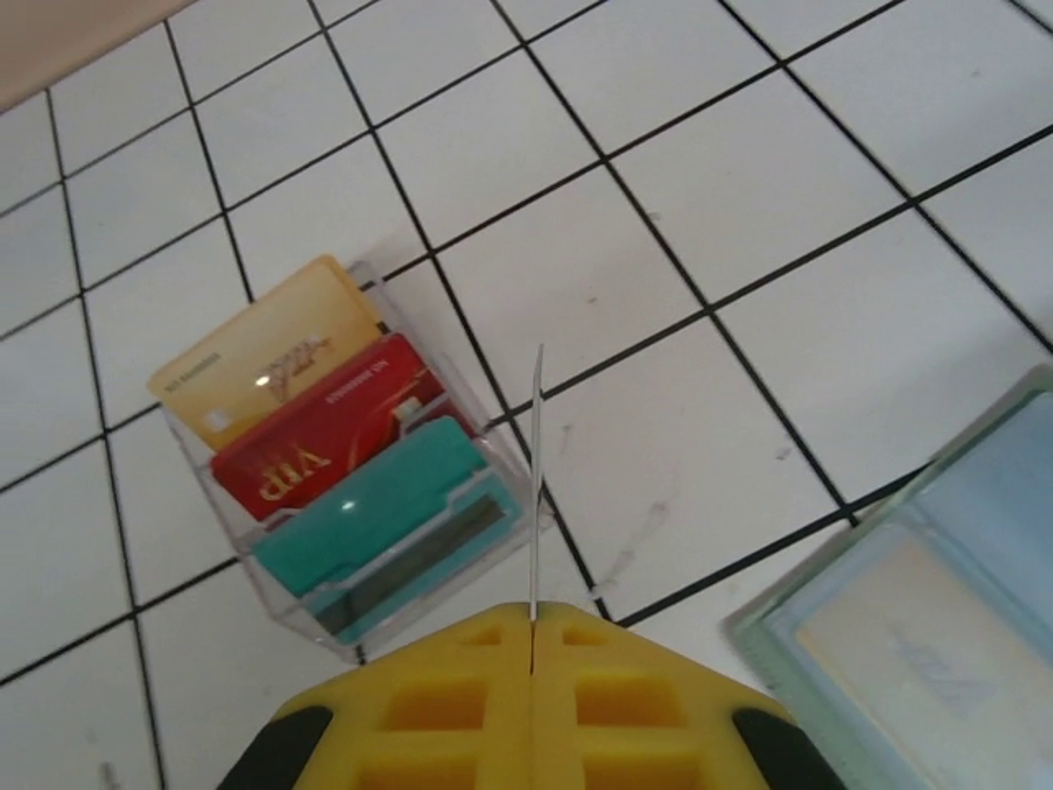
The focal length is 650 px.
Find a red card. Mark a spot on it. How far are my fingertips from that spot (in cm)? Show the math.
Where the fingertips would meet: pixel (533, 635), depth ~ 9.4 cm
Red card: pixel (334, 427), depth ~ 25.1 cm
Ahead = object depth - fingertip depth = 25.1 - 9.4 = 15.7 cm
Right of the fingertips ~ -7.4 cm
Down from the fingertips ~ -2.3 cm
Distance = sqrt(ahead**2 + right**2 + down**2) = sqrt(15.7**2 + (-7.4)**2 + (-2.3)**2) = 17.5 cm
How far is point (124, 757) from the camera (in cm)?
27.7
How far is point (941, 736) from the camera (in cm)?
20.6
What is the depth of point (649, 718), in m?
0.071
